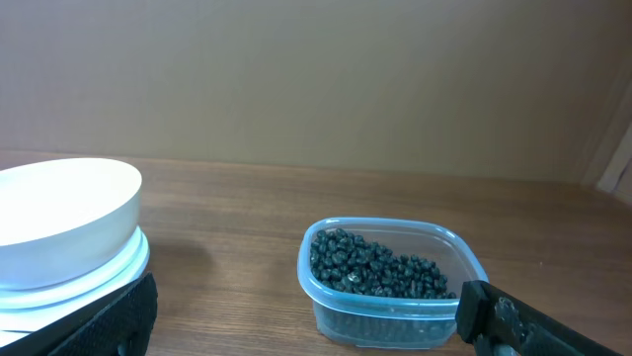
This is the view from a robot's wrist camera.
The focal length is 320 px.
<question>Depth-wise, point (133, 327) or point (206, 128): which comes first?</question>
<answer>point (133, 327)</answer>
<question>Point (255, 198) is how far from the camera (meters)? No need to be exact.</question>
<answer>0.52 meters</answer>
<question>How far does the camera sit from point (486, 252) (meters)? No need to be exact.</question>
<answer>0.42 meters</answer>
